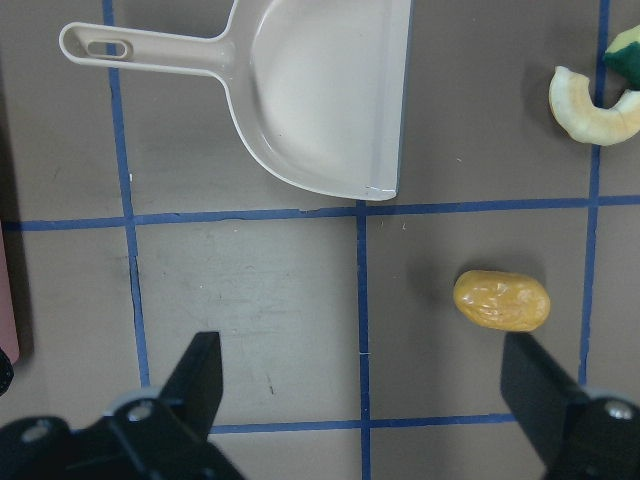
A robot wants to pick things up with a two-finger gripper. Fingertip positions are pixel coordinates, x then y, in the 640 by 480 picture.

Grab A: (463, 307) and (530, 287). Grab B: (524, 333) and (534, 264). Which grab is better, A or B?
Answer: B

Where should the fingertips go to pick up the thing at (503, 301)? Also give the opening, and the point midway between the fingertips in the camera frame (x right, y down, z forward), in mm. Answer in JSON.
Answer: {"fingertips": [[493, 331], [500, 263]], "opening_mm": 70, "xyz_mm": [168, 60, 466]}

